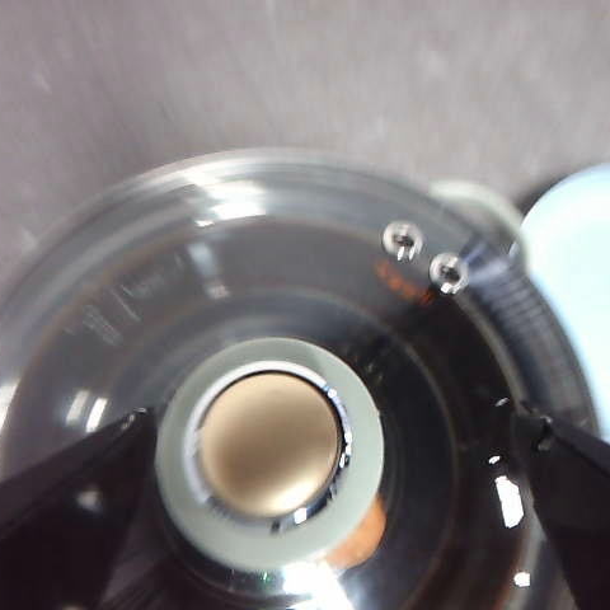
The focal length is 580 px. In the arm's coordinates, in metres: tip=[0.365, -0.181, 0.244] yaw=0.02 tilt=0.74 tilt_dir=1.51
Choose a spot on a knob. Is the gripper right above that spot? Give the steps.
Knob: at (270, 445)
Going straight down, the gripper lands at: (329, 443)
Error right in the picture ~ -0.016 m
Error up in the picture ~ -0.001 m
Picture right, in the arm's axes = (cos(yaw), sin(yaw)) = (cos(0.02), sin(0.02)) = (1.000, 0.020)
Picture up, in the arm's axes = (-sin(yaw), cos(yaw)) = (-0.020, 1.000)
Move = error right * picture right + error up * picture up = -0.016 * (1.000, 0.020) + (-0.001) * (-0.020, 1.000) = (-0.016, -0.001) m
New position = tip + move = (0.365, -0.181) + (-0.016, -0.001) = (0.349, -0.182) m
Length of the move = sqrt((-0.016)**2 + (-0.001)**2) = 0.016 m
Lined up (within 0.02 m)? 0.016 < 0.02, so yes
